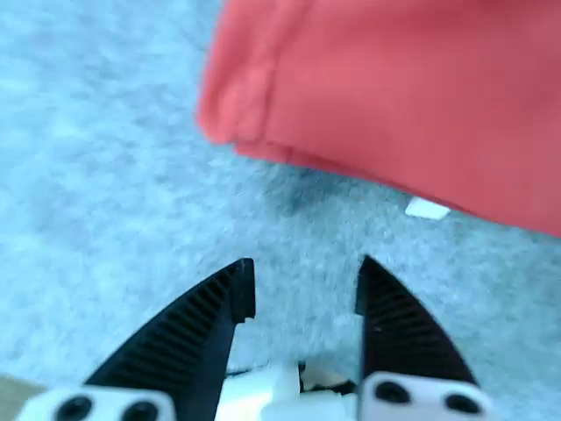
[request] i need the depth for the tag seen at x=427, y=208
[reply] 15.8 centimeters.
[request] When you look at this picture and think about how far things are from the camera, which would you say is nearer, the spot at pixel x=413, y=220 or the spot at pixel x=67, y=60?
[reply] The spot at pixel x=67, y=60.
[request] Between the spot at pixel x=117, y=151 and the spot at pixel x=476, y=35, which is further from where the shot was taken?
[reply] The spot at pixel x=117, y=151.
